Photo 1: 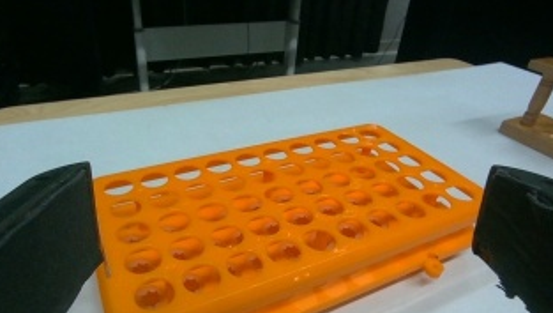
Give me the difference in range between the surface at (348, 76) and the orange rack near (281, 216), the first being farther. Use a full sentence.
The depth offset of the surface at (348, 76) relative to the orange rack near (281, 216) is 0.426 metres.
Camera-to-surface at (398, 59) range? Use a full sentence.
The camera sees the surface at (398, 59) at a depth of 1.634 metres.
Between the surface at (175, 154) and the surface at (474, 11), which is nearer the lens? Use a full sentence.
Measured from the camera, the closer of the surface at (474, 11) and the surface at (175, 154) is the surface at (175, 154).
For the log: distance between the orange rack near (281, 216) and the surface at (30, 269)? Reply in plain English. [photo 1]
Straight-line distance, the orange rack near (281, 216) to the surface at (30, 269): 0.168 metres.
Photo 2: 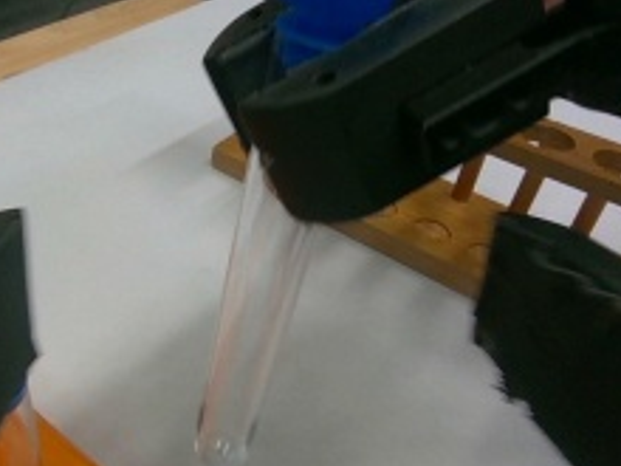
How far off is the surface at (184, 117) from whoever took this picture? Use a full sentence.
From the lens, the surface at (184, 117) is about 0.420 metres away.
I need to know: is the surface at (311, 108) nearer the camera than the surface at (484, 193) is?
Yes.
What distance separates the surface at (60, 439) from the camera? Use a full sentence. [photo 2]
The estimated depth of the surface at (60, 439) from the camera is 0.177 metres.
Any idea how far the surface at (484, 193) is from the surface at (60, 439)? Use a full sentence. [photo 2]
The straight-line distance between the surface at (484, 193) and the surface at (60, 439) is 0.296 metres.
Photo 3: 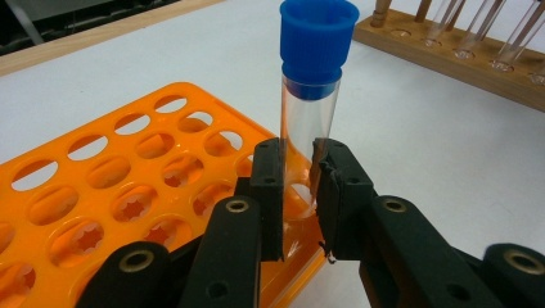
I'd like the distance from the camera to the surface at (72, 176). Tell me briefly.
The surface at (72, 176) is at a depth of 0.117 metres.
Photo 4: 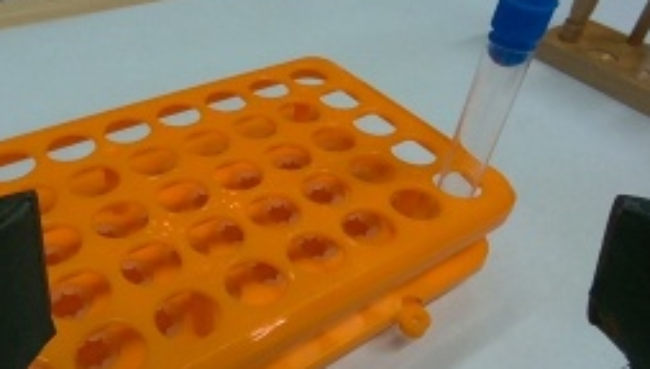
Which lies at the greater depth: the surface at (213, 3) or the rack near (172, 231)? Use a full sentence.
Checking the surface at (213, 3) against the rack near (172, 231), the farther from the camera turns out to be the surface at (213, 3).
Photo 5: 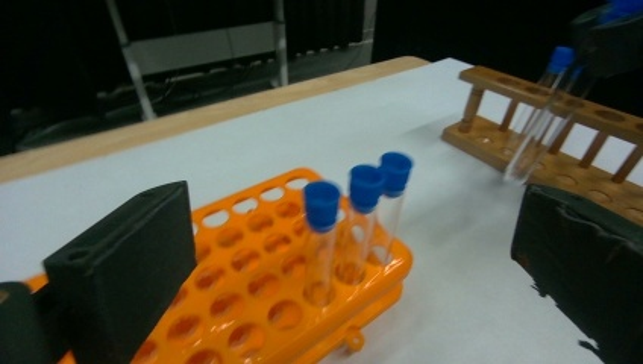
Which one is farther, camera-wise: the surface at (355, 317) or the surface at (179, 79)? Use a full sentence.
Given the surface at (355, 317) and the surface at (179, 79), the farther one from the lens is the surface at (179, 79).
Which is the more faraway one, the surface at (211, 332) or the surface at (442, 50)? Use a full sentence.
Of the surface at (211, 332) and the surface at (442, 50), the camera is farther from the surface at (442, 50).
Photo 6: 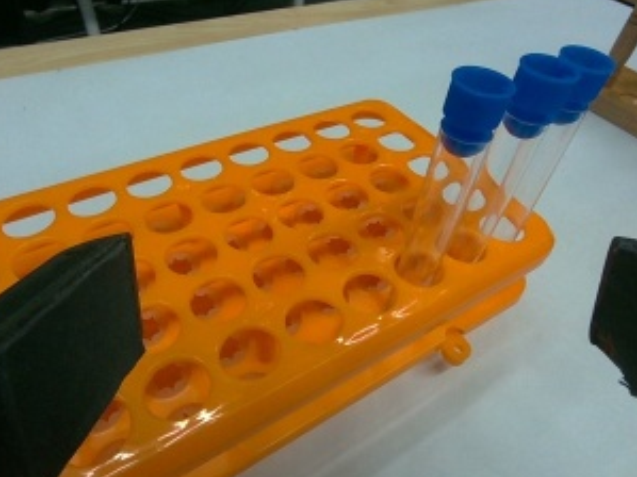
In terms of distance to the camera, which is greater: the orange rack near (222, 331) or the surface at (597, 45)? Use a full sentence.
In terms of distance to the camera, between the orange rack near (222, 331) and the surface at (597, 45) the larger belongs to the surface at (597, 45).
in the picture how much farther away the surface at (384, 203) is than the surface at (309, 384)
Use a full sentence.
The surface at (384, 203) is more remote from the camera than the surface at (309, 384) by 0.053 metres.
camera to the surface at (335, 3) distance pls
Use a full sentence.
From the viewpoint of this photo, the surface at (335, 3) is 0.522 metres away.
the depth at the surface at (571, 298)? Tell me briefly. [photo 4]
The depth of the surface at (571, 298) is 0.242 metres.
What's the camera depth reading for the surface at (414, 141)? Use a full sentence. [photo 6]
The range from the camera to the surface at (414, 141) is 0.224 metres.
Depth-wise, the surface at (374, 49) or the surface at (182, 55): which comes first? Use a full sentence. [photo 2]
Of the surface at (374, 49) and the surface at (182, 55), the shallower in depth is the surface at (374, 49).
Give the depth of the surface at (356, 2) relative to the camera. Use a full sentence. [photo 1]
Measured from the camera, the surface at (356, 2) is 2.531 metres away.
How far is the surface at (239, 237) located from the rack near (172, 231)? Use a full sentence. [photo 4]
The estimated distance from the rack near (172, 231) to the surface at (239, 237) is 0.022 metres.
